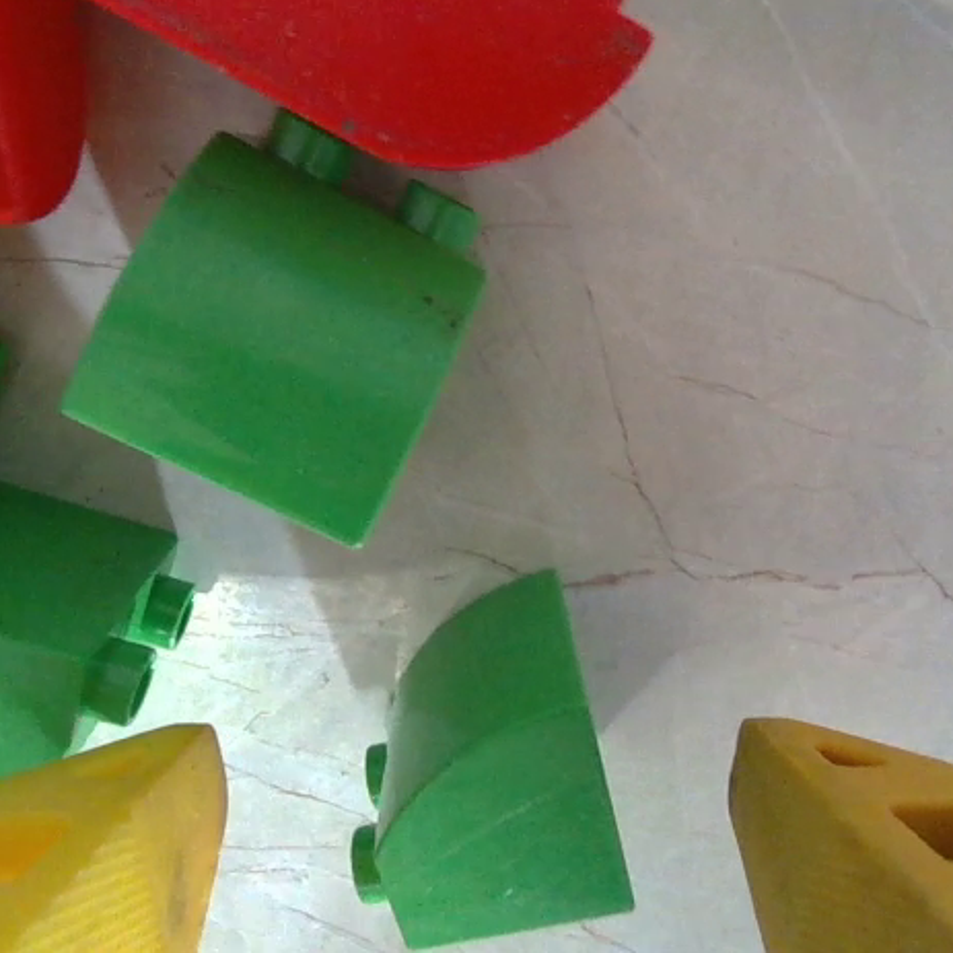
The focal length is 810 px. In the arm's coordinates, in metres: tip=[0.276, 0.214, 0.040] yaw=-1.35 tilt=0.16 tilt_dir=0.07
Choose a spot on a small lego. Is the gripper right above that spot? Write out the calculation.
Small lego: at (490, 768)
Where the gripper would land: (476, 766)
Offset right in the image ≈ 0.002 m
Offset up in the image ≈ 0.002 m
Image right, in the arm's axes = (cos(yaw), sin(yaw)) = (cos(-1.35), sin(-1.35)) = (0.219, -0.976)
Image up, in the arm's axes = (-sin(yaw), cos(yaw)) = (0.976, 0.219)
Move = offset right × image right + offset up × image up = 0.002 × (0.219, -0.976) + 0.002 × (0.976, 0.219) = (0.002, -0.002) m
Target = tip + move = (0.276, 0.214) + (0.002, -0.002) = (0.278, 0.212) m
Length of the move = √(0.002² + (-0.002)²) = 0.003 m
Lined up (within 0.02 m)? 0.003 < 0.02, so yes
